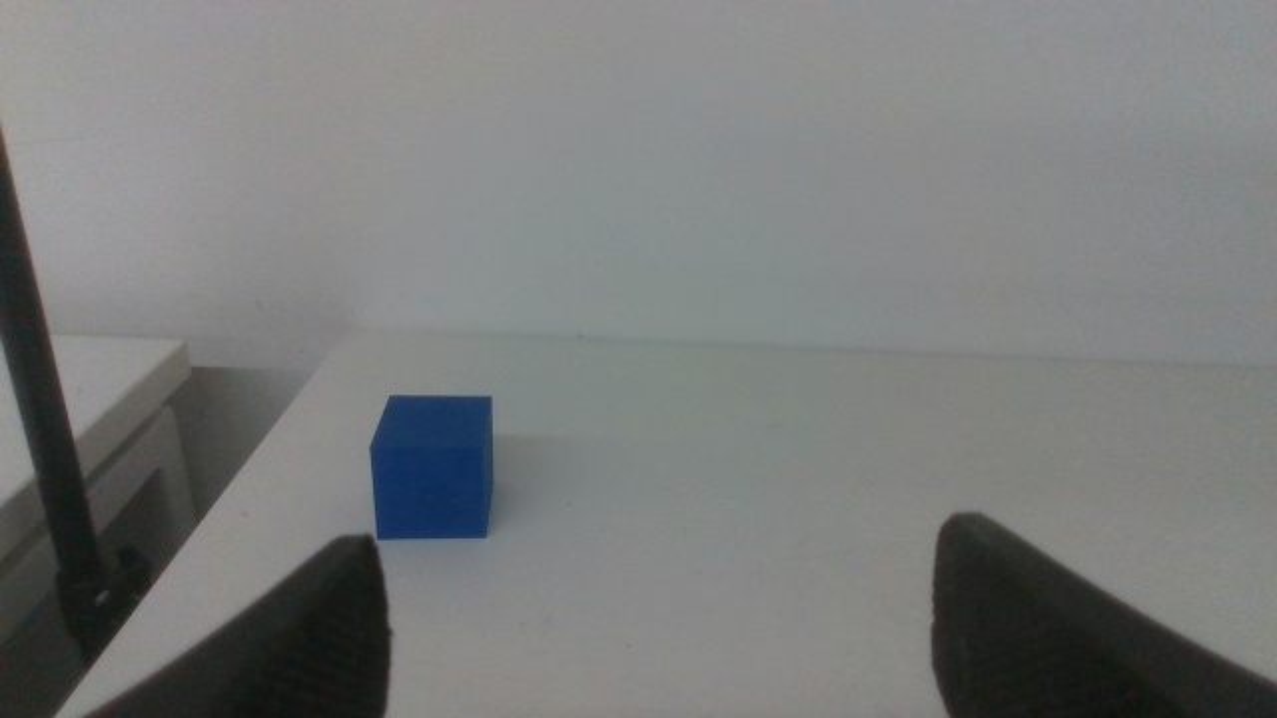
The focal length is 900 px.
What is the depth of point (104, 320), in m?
0.669
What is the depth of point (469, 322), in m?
0.660
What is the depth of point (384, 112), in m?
0.596
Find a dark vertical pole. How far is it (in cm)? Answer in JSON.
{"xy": [42, 431], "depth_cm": 44.1}
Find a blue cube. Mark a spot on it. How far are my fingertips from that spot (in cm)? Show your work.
Where the fingertips would meet: pixel (676, 580), depth ≈ 11.9 cm
Blue cube: pixel (433, 465), depth ≈ 41.8 cm
Forward = object depth − fingertip depth = 41.8 − 11.9 = 29.9 cm
Right of the fingertips ≈ -10.3 cm
Down from the fingertips ≈ 1.9 cm
Total distance = √(forward² + right² + down²) = √(29.9² + (-10.3)² + 1.9²) = 31.7 cm
